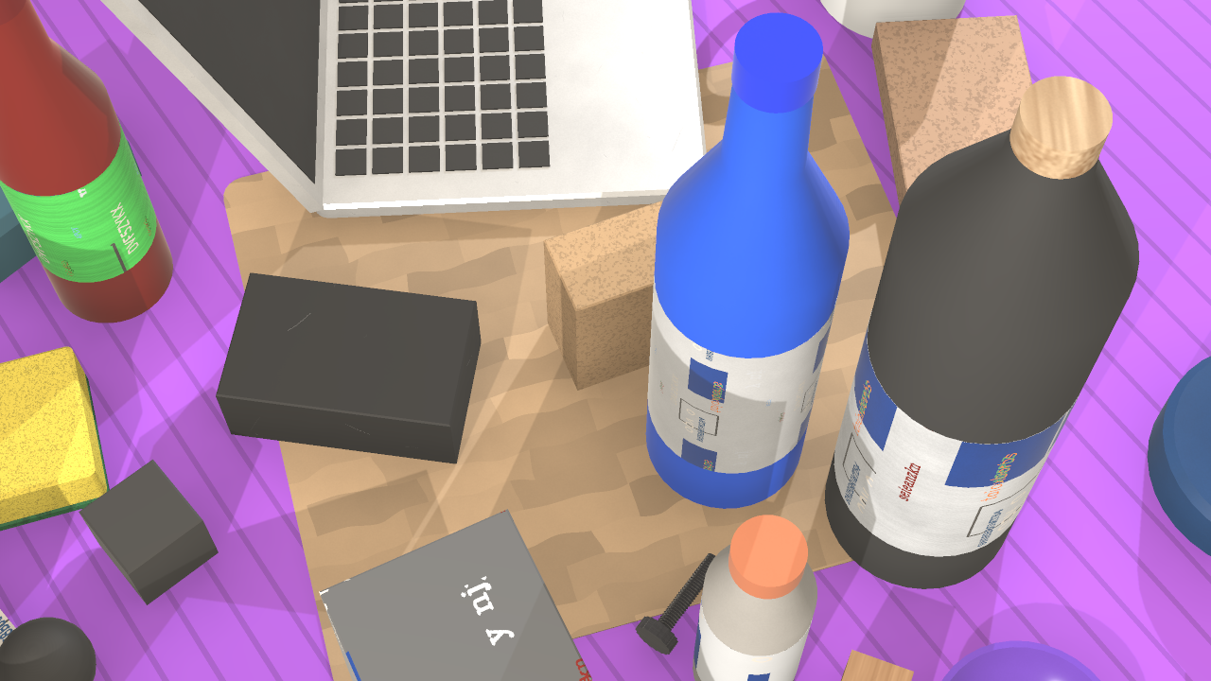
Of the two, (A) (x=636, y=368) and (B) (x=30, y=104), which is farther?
(A) (x=636, y=368)

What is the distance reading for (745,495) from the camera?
84.2 cm

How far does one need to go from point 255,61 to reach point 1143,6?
0.49 m

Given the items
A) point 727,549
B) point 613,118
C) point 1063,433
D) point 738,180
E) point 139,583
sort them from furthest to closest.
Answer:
point 613,118 → point 1063,433 → point 139,583 → point 727,549 → point 738,180

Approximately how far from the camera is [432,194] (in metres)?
0.93

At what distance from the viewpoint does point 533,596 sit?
2.044ft

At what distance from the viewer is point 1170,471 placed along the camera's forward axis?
0.83 metres

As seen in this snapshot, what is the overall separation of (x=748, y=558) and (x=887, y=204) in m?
0.30

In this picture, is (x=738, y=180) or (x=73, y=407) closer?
(x=738, y=180)

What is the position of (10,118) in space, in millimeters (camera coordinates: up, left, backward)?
(94, 253, -765)

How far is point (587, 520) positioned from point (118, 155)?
27.4 cm

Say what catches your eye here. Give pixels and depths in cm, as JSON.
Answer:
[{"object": "box", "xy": [351, 368], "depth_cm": 84.1}]

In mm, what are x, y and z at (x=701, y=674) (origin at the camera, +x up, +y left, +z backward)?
(-147, -42, -792)

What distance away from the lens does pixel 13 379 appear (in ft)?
2.79

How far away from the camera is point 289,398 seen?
2.735ft

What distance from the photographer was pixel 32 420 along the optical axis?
2.752ft

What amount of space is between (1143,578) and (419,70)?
45.0 cm

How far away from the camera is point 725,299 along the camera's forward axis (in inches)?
27.12
